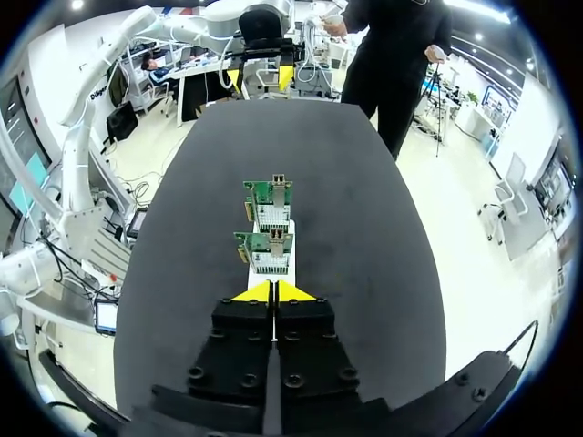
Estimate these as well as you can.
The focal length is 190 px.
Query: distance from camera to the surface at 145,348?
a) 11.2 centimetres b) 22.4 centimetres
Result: b
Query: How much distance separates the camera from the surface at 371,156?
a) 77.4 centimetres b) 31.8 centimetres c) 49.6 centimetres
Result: c
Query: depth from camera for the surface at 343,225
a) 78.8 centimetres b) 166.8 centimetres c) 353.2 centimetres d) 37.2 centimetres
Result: d
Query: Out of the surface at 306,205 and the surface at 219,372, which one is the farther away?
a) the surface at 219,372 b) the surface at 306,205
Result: b
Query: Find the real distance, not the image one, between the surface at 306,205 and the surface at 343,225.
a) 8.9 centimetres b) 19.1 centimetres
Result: a
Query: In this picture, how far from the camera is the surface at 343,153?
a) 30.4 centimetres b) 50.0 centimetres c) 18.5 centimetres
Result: b
